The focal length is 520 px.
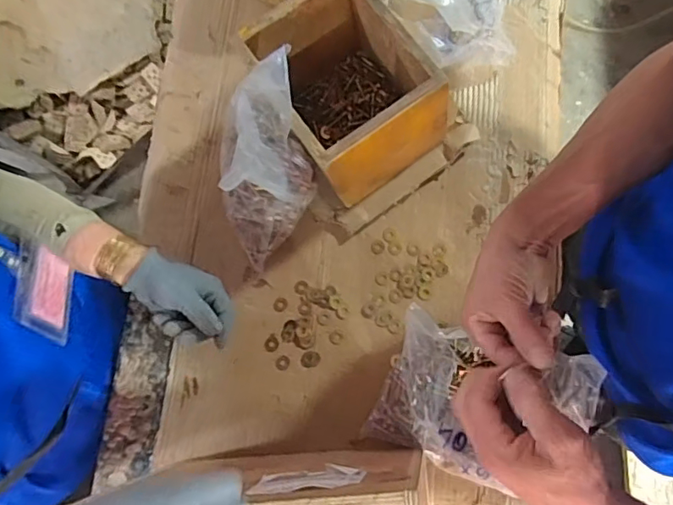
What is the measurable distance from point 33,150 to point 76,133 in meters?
0.124

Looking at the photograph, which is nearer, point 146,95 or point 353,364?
point 353,364

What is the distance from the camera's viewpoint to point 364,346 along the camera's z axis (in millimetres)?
705

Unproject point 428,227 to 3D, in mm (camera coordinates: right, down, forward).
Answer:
(131, -35, 717)

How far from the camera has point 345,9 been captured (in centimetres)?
66.2

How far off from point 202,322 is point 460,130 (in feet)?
1.399

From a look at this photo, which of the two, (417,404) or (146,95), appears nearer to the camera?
(417,404)

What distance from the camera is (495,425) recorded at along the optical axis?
1.246 ft

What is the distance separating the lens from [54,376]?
0.651 metres

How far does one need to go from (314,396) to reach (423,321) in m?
0.179

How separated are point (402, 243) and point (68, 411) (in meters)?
0.475

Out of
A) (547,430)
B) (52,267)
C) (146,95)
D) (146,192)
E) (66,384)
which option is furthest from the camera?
(146,95)

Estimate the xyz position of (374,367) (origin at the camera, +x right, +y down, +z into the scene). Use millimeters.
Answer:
(54, 150, 696)

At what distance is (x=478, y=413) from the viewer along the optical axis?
38.6 cm

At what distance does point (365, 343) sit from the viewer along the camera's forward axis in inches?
27.76

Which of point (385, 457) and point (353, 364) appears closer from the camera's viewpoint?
point (385, 457)

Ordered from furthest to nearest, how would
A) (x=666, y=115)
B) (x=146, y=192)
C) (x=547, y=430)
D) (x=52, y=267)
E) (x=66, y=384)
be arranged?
(x=146, y=192) → (x=66, y=384) → (x=52, y=267) → (x=666, y=115) → (x=547, y=430)

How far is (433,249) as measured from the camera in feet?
2.341

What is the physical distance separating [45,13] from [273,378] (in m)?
1.388

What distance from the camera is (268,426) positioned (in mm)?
706

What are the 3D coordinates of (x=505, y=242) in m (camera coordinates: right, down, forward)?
(0.150, -0.009, 0.447)

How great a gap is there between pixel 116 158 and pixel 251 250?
99.0 cm

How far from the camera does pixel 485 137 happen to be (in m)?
0.722
